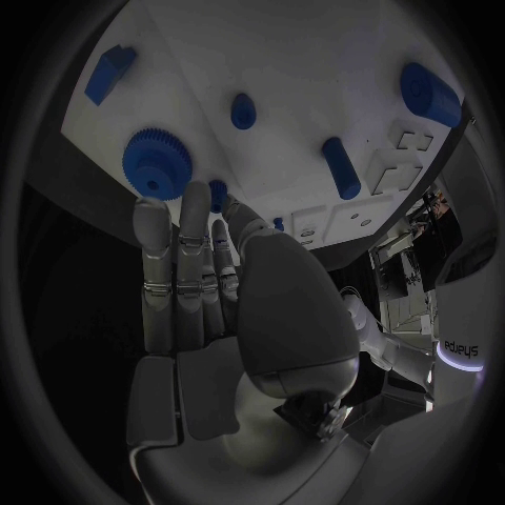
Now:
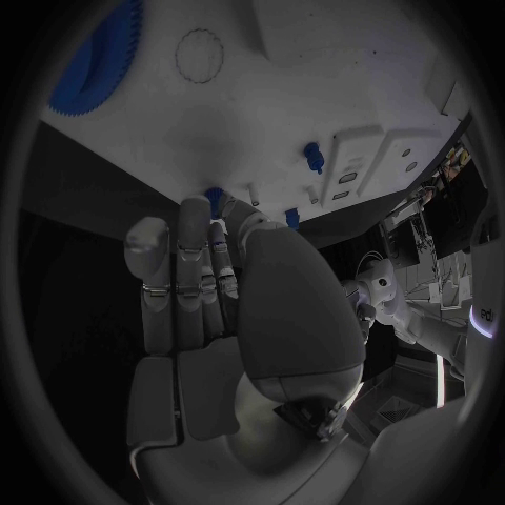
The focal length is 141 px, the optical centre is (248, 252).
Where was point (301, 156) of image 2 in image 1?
[272, 223]
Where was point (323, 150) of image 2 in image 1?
[286, 220]
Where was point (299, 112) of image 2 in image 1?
[267, 206]
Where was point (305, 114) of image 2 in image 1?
[270, 207]
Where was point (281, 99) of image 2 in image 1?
[256, 203]
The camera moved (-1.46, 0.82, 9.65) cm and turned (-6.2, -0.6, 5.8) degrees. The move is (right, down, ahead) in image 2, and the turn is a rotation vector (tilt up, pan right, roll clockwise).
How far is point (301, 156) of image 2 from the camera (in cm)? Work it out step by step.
Same point in image 1: (272, 223)
Lens distortion: too large to triangulate
Estimated depth ≈ 11.1 cm
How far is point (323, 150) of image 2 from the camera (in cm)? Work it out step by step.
Same point in image 1: (286, 220)
Lens distortion: too large to triangulate
Estimated depth ≈ 10.7 cm
